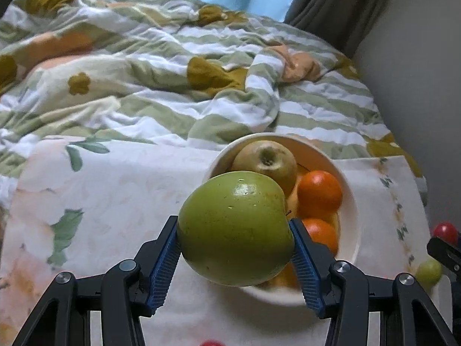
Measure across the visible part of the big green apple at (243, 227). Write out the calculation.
True span ~ 4.7 cm
Endpoints: (178, 241), (287, 219)
Span in pixels = sqrt((287 - 178)**2 + (241 - 219)**2) = 111 px
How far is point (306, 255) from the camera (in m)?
0.08
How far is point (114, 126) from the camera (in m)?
0.47
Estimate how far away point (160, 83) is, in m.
0.57
